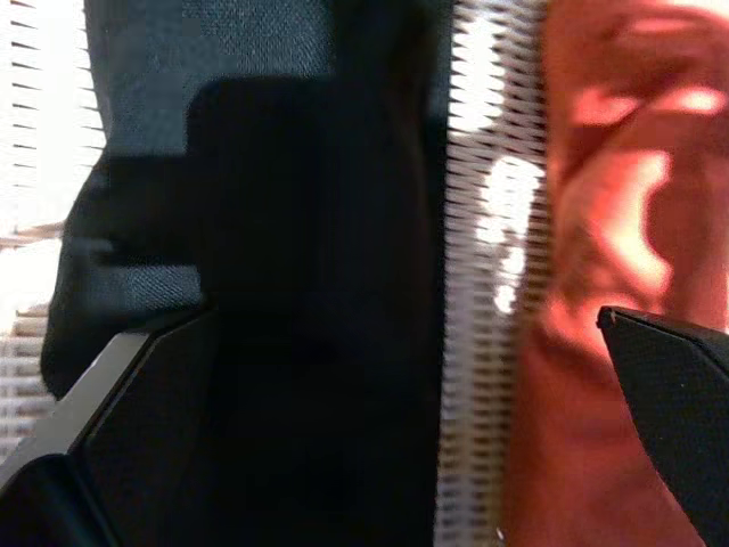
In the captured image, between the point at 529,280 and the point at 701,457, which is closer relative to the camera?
the point at 701,457

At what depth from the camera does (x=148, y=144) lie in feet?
0.357

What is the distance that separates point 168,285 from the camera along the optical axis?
11.0cm

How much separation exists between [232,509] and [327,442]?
31mm

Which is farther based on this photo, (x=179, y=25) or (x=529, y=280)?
(x=529, y=280)

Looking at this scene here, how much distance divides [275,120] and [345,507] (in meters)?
0.112

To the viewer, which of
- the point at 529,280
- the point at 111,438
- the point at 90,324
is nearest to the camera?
the point at 111,438

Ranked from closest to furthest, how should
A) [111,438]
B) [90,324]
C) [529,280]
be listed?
[111,438] < [90,324] < [529,280]

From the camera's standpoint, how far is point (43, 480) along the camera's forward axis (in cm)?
5.4

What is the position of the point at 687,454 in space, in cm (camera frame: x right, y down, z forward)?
(6.2, 3.4, 8.4)

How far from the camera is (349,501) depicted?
13.3 centimetres

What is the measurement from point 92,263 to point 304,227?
5.3 centimetres

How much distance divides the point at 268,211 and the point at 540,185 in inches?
4.23

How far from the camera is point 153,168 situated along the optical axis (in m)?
0.108

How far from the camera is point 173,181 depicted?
109 millimetres

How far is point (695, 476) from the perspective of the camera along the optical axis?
81 millimetres

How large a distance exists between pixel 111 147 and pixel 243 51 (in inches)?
1.59

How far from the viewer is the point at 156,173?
10.9cm

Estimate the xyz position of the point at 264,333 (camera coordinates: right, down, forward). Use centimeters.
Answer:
(-2.6, 1.5, 12.0)

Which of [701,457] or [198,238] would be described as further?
[198,238]

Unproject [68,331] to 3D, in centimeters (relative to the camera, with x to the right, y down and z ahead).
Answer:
(-7.1, 1.3, 10.7)

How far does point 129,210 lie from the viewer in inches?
4.24

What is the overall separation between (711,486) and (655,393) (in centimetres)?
1.9
